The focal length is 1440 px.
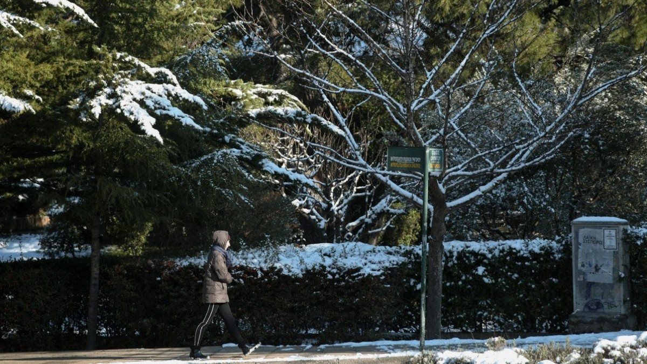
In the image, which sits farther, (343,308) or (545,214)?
(545,214)

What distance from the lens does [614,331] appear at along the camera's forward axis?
65.0 feet

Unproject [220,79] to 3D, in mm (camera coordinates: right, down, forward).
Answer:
(-1800, -1786, 25125)

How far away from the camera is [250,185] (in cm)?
2402

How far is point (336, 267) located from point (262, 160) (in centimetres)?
691

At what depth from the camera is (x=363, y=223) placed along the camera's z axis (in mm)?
42625

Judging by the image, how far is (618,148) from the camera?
1072 inches

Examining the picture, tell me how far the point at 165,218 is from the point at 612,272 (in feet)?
21.5

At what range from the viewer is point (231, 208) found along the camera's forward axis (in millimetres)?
23906

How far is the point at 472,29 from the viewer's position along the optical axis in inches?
890

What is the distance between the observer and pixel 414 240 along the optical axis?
45.7 m

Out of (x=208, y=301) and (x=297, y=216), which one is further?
(x=297, y=216)

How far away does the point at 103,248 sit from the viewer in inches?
1282

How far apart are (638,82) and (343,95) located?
5.97 m

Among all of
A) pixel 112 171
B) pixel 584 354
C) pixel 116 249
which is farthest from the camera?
pixel 116 249

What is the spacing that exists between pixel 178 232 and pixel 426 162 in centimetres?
917

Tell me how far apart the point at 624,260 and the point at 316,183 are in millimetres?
18108

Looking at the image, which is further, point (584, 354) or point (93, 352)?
point (93, 352)

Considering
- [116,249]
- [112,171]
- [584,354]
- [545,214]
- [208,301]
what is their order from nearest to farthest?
[584,354], [208,301], [112,171], [545,214], [116,249]

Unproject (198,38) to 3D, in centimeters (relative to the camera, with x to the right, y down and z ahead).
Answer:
(-223, -257, 2578)

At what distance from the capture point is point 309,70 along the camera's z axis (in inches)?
904

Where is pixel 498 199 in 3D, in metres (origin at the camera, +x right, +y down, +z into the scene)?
(3.50, 0.36, 28.78)

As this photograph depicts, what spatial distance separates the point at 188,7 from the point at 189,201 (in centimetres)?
413
